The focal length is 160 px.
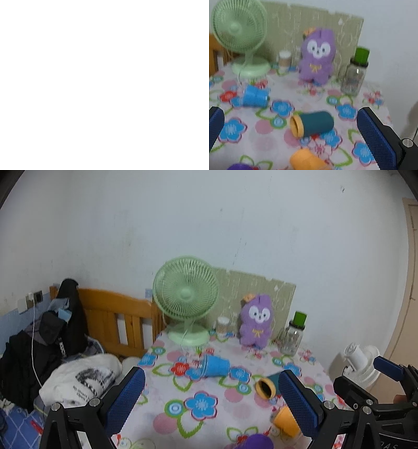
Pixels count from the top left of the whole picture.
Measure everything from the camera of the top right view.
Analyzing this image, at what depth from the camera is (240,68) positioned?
0.612 m

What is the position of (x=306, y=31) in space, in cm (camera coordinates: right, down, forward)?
(-2.3, -21.9, 63.0)

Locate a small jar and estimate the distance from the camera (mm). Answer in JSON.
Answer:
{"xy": [285, 58], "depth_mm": 678}

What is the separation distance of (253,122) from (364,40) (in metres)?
0.538

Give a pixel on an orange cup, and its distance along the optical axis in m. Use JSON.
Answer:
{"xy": [309, 167], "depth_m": 0.285}

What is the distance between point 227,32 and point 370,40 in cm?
57.1

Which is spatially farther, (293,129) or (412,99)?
(412,99)

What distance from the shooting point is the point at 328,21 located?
62.5cm

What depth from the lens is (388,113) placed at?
566 mm

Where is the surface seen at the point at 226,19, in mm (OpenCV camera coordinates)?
(-285, -214, 440)

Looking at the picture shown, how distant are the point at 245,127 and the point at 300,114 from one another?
156 mm

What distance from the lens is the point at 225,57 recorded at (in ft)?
2.321

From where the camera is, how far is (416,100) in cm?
77.4

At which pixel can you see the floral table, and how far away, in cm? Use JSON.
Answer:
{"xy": [250, 134], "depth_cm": 38.8}

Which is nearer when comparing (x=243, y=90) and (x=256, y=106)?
(x=256, y=106)

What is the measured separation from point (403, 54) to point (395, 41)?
0.270 feet

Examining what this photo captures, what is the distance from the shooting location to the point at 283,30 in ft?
2.175

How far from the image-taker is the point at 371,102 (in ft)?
2.001

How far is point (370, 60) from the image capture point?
69.4 cm

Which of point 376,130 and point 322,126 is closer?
point 376,130

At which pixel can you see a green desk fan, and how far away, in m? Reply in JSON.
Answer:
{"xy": [239, 33], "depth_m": 0.464}

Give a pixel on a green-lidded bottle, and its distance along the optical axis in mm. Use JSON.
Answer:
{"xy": [356, 70], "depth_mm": 568}

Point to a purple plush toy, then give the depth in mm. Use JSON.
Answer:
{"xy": [317, 56], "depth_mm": 608}
